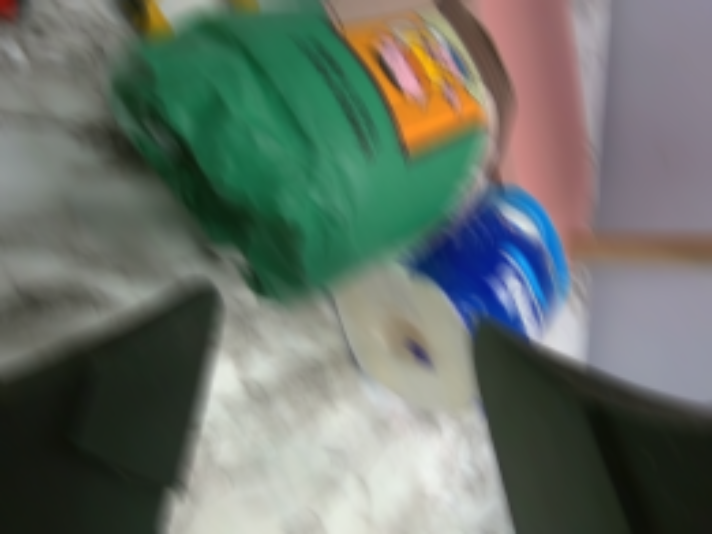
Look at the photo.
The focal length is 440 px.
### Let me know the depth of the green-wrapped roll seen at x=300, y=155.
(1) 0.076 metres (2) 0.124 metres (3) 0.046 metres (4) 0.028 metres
2

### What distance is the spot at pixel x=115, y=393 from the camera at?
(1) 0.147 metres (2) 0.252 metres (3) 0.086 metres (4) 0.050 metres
3

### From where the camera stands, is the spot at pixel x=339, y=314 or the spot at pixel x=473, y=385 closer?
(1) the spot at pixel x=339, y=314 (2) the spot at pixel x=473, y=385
2

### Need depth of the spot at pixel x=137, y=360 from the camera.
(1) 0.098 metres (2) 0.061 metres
1

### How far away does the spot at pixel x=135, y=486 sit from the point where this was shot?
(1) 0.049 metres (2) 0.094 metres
2

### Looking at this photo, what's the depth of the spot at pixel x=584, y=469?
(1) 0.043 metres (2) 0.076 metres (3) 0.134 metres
2

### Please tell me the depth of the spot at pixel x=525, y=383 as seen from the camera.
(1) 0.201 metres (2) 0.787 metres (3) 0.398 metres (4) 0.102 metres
4

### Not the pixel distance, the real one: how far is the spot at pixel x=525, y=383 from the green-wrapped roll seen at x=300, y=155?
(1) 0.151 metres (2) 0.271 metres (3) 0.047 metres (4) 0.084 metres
4

